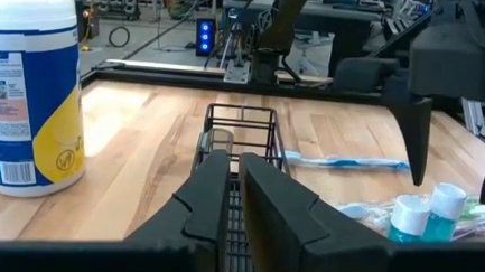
The approach depth from the fingertips to the white cap @ (411, 212) is about 0.141 m.
Getting the TCP in line with the white cap @ (411, 212) takes 0.155 m to the right and 0.122 m down.
